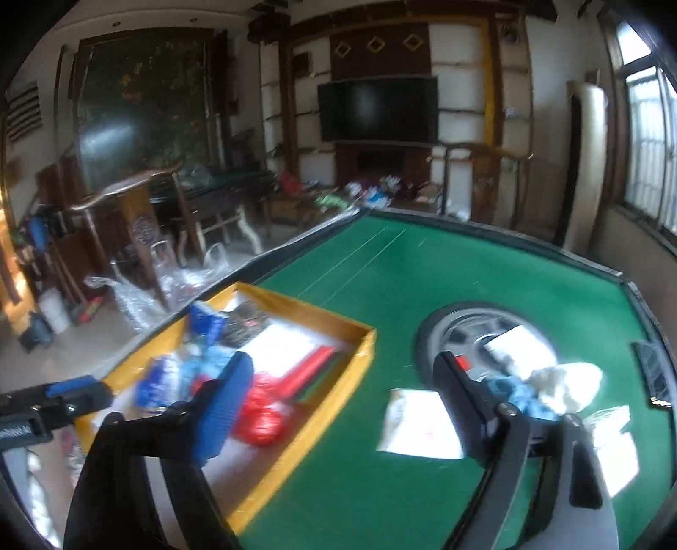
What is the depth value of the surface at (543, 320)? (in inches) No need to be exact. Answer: 13 inches
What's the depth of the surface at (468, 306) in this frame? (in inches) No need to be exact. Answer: 14 inches
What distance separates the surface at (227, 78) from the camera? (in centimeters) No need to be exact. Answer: 242 centimeters
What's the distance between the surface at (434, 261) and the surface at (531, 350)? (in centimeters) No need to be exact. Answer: 27 centimeters
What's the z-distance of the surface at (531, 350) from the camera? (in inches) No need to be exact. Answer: 10 inches
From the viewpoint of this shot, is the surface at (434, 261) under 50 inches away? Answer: yep
